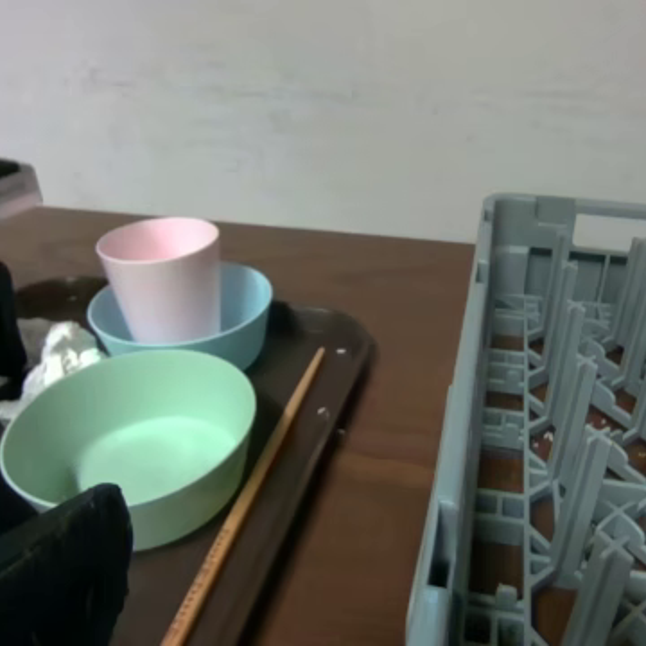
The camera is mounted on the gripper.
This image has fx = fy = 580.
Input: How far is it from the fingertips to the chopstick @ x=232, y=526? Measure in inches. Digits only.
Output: 8.6
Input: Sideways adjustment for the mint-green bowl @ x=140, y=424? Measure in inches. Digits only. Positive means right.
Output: -6.1
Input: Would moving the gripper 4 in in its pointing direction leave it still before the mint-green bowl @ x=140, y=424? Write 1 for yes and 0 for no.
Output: 1
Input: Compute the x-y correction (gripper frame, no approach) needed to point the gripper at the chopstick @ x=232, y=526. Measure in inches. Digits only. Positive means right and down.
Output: [-3.3, 5.5]
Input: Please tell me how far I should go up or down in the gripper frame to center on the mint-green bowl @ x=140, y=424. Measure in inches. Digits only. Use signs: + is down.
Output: 4.9
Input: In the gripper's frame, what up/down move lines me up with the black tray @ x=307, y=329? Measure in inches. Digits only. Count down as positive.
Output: 4.8
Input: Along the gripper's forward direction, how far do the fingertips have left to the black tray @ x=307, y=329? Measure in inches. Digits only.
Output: 13.1
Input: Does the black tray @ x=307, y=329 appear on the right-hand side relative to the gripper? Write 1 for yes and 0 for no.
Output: 0
